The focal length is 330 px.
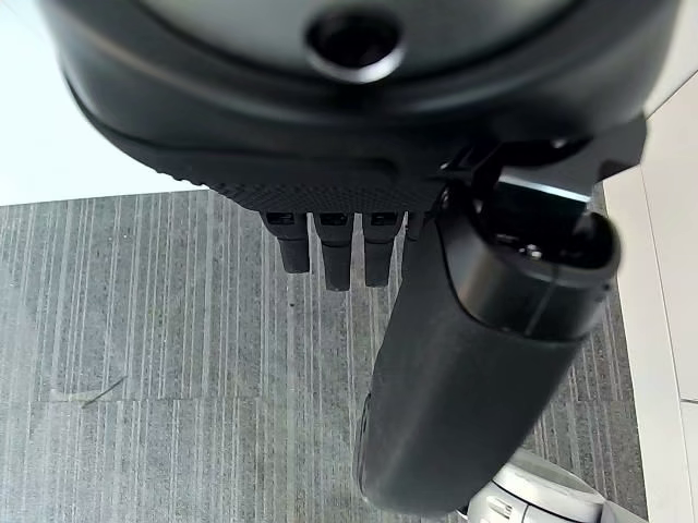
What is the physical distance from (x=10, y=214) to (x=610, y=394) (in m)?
1.071

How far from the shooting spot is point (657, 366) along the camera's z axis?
0.479 meters

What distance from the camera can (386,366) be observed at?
84 mm

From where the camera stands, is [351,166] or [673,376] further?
[673,376]

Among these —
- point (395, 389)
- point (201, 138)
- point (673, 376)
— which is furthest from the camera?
point (673, 376)

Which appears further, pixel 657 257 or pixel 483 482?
pixel 657 257

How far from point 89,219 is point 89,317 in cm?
17.1

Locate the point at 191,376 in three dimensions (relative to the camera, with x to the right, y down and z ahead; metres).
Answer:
(-0.280, 0.162, 0.527)

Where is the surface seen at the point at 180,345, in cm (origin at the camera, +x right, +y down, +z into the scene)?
(-30.2, 11.4, 53.4)

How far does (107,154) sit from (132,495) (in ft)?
1.743

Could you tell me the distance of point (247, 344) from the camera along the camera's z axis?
533mm

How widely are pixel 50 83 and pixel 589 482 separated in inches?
34.82

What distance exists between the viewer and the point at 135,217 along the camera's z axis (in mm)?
566

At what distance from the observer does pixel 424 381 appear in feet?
0.228

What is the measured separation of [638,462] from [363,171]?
2.195ft

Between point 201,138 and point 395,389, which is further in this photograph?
point 395,389

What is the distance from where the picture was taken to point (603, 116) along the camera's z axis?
0.055m

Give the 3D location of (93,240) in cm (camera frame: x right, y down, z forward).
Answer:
(-47.2, -6.1, 56.6)

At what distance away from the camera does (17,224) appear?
580mm

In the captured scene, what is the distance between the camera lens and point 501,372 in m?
0.062

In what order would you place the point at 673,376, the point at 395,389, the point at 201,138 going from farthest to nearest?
the point at 673,376 → the point at 395,389 → the point at 201,138

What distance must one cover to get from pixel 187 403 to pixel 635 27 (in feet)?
2.045

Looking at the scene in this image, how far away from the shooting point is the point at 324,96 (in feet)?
0.166
